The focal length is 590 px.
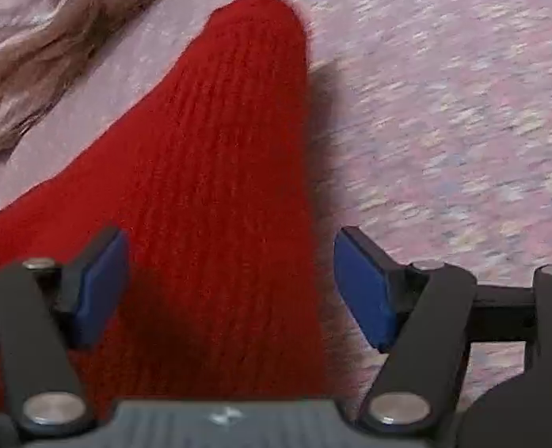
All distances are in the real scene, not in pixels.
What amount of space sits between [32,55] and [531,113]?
0.571m

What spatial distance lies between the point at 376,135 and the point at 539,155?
0.083m

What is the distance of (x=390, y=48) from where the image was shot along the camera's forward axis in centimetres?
28.6

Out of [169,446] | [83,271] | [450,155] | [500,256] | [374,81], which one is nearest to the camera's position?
[169,446]

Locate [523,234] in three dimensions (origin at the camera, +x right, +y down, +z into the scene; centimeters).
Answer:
(8.3, 0.7, 18.7)

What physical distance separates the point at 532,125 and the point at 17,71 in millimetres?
593

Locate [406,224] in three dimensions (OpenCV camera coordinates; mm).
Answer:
(50, 1, 224)

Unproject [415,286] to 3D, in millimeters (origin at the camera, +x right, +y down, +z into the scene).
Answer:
(24, 11, 99)

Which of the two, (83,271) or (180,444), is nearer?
(180,444)

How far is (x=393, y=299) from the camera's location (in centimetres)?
9.7

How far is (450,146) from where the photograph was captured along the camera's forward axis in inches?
8.99

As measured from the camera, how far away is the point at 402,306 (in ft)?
0.316

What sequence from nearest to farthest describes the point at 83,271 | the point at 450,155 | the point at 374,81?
the point at 83,271 → the point at 450,155 → the point at 374,81

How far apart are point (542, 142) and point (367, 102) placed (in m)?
0.100

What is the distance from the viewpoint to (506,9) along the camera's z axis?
241 mm

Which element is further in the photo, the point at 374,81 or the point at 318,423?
the point at 374,81

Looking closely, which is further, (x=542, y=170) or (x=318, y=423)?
(x=542, y=170)

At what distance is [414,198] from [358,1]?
0.158m

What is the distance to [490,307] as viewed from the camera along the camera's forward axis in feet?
0.300

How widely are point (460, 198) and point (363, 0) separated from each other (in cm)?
16.4

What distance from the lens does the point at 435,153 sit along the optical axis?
231 mm

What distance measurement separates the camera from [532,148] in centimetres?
20.0

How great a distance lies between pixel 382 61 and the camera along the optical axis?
0.285 meters
